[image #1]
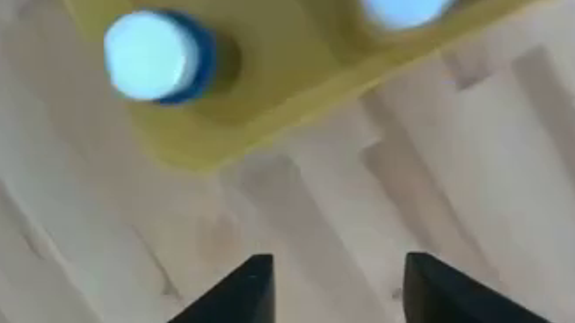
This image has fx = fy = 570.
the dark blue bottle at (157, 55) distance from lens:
0.182 metres
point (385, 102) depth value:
0.280 metres
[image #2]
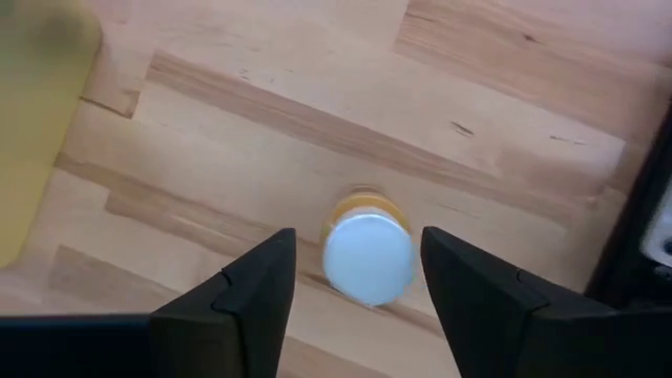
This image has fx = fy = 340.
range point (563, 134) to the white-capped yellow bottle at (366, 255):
0.154 metres
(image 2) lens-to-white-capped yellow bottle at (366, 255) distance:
0.097 metres
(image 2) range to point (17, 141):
0.178 metres
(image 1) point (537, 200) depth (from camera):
0.282 metres
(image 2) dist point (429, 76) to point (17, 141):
0.223 metres
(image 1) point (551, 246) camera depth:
0.285 metres
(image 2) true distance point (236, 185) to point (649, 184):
0.223 metres
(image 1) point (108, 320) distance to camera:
0.307 metres
